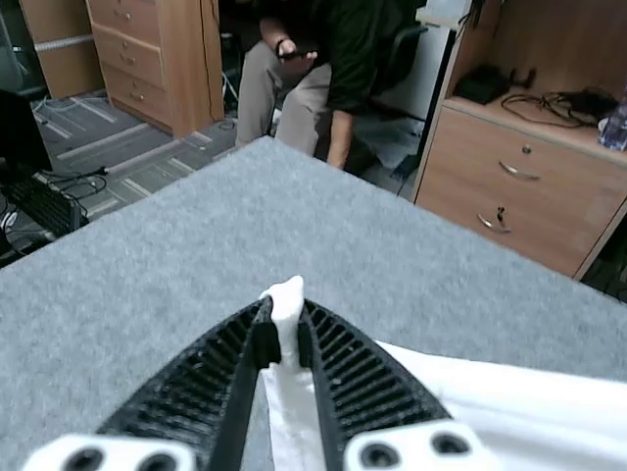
Depth reading at the spot at (378, 290)? Answer: I'd say 0.499 m.
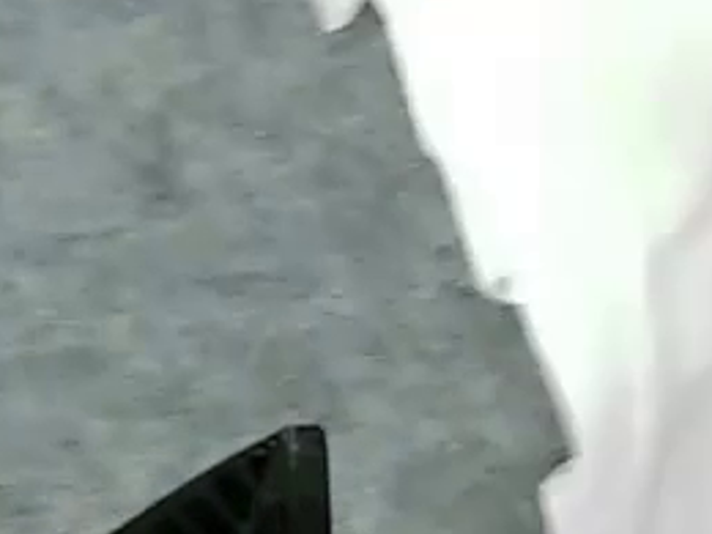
Depth reading at the spot at (644, 403)? Answer: I'd say 0.232 m.
